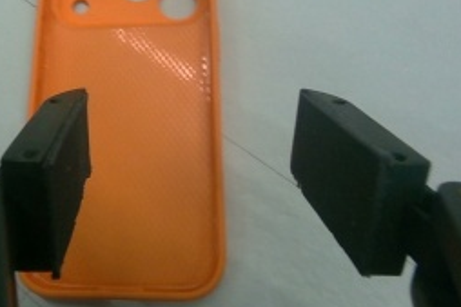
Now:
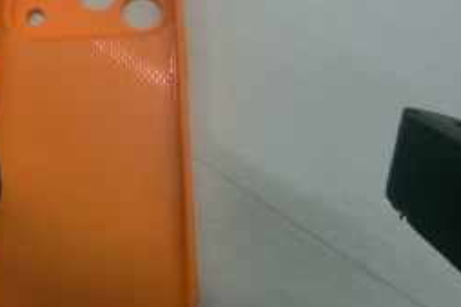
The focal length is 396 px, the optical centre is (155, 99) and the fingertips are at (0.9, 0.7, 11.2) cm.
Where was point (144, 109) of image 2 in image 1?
[179, 92]
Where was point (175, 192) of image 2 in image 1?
[206, 167]
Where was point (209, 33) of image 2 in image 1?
[240, 24]
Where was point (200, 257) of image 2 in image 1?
[227, 224]
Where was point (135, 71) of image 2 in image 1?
[172, 58]
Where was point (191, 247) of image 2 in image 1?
[220, 215]
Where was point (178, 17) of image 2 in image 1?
[211, 8]
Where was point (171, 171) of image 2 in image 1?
[203, 148]
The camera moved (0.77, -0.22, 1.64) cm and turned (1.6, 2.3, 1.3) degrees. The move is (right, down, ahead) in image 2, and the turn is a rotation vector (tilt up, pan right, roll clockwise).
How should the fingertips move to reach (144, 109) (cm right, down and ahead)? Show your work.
Match in image 1: (179, 92)
Lens distortion: small
Corrected for the turn = (179, 92) rotated by (-1.6, -2.3, -1.3) degrees = (163, 103)
Shift in x = 163 - 144 = 19 px
Pixels from centre = 163 - 155 = 8 px
Depth = (focal length * move right - pixels from centre * move ahead) / shift = (396 * 0.77 - 8 * 1.64) / 19 = (304.92 - 13.12) / 19 = 291.8 / 19 = 15.4 cm
Right of the camera = (x - centre x) * depth / focal length = (144 - 155) * 15.4 / 396 = -0.4 cm
Down from the camera = (y - centre y) * depth / focal length = (109 - 99) * 15.4 / 396 = 0.4 cm
Offset = (right, down, depth) - fingertips = (-0.4, 0.4, 15.4) - (0.9, 0.7, 11.2) = (-1.3, -0.3, 4.2) cm
Would the fingertips close on that exact spot? no
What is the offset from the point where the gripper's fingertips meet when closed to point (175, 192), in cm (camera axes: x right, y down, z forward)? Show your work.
Match in image 1: (206, 167)
Lens distortion: small
Corrected for the turn = (206, 167) rotated by (-1.6, -2.3, -1.3) degrees = (192, 177)
Shift in x = 192 - 175 = 17 px
Pixels from centre = 192 - 155 = 37 px
Depth = (focal length * move right - pixels from centre * move ahead) / shift = (396 * 0.77 - 37 * 1.64) / 17 = (304.92 - 60.68) / 17 = 244.24 / 17 = 14.4 cm
Right of the camera = (x - centre x) * depth / focal length = (175 - 155) * 14.4 / 396 = 0.7 cm
Down from the camera = (y - centre y) * depth / focal length = (192 - 99) * 14.4 / 396 = 3.4 cm
Offset = (right, down, depth) - fingertips = (0.7, 3.4, 14.4) - (0.9, 0.7, 11.2) = (-0.2, 2.7, 3.2) cm
Would the fingertips close on that exact spot? no
